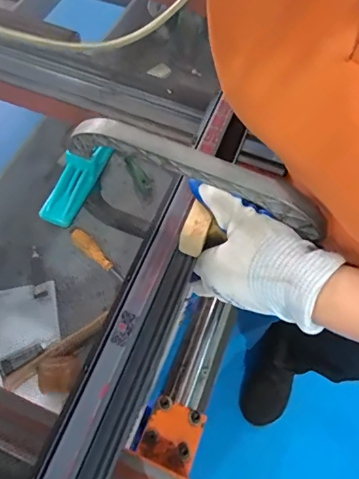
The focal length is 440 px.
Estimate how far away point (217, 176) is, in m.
0.337
